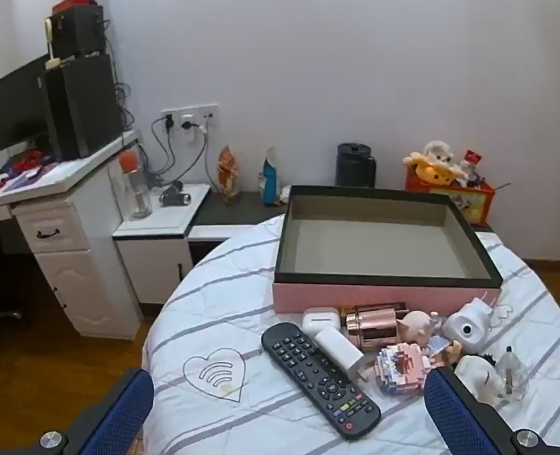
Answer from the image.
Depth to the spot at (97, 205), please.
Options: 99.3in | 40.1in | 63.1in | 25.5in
40.1in
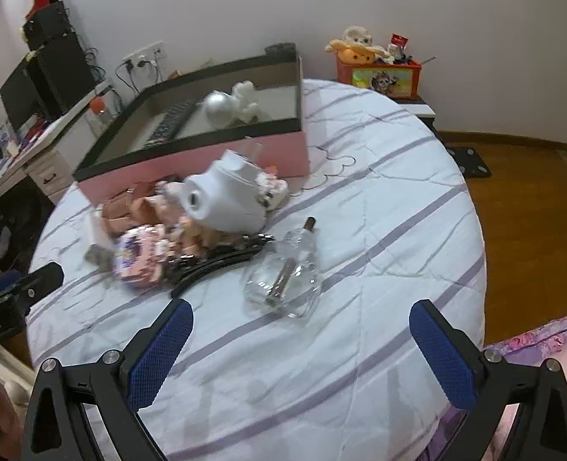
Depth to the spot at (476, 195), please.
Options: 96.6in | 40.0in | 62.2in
40.0in
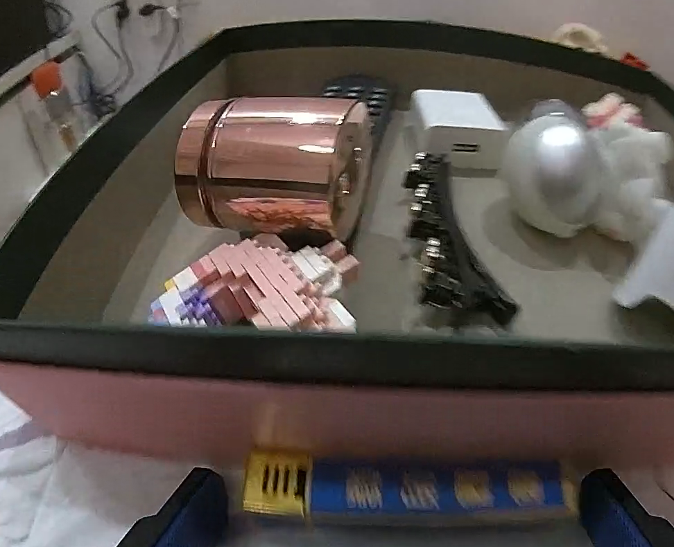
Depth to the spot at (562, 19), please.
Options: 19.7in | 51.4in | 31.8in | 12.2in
31.8in
